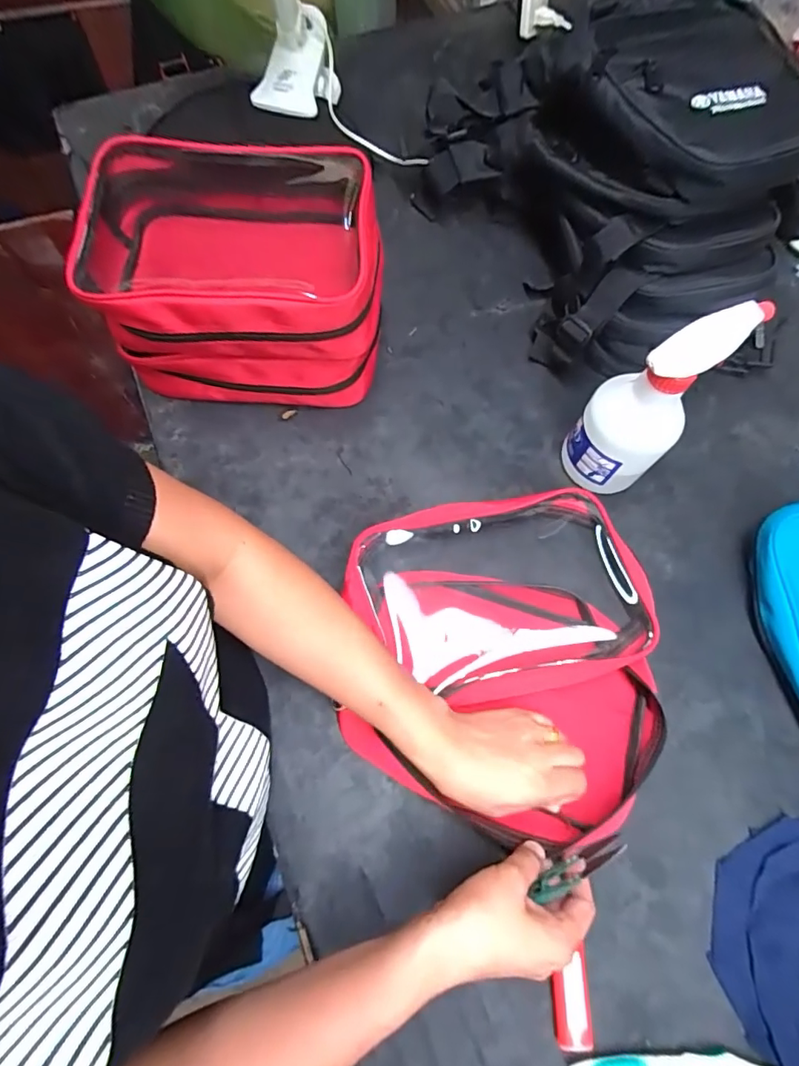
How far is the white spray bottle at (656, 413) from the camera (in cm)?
41.6
